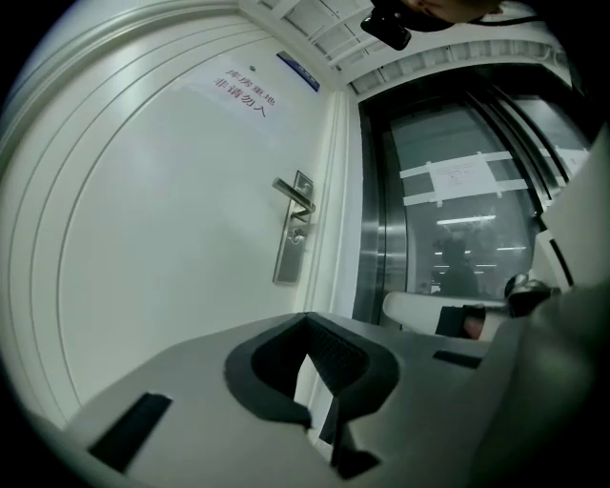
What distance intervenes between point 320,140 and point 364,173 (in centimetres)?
32.6

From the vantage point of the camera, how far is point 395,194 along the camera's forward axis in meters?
0.675

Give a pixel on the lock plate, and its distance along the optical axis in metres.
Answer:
(289, 249), 0.367 metres

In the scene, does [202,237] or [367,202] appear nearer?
[202,237]

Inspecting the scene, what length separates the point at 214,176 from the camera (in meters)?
0.250

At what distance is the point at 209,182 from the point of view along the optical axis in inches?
9.56

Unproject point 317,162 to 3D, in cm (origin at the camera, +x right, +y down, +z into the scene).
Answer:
(4.8, -29.6, 49.0)

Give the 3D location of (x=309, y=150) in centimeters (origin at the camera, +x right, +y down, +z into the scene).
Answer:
(1.6, -33.1, 46.2)

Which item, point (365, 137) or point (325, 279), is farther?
point (365, 137)

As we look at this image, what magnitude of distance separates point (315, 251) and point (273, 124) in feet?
1.318

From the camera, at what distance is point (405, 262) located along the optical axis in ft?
1.834

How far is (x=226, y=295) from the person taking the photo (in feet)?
0.838

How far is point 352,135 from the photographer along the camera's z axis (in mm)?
695

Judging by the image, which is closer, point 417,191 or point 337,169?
point 337,169

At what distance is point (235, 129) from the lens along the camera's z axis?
0.906 feet

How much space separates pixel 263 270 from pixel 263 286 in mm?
38

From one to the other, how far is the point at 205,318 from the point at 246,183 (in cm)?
29.5

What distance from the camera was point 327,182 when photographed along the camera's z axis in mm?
465
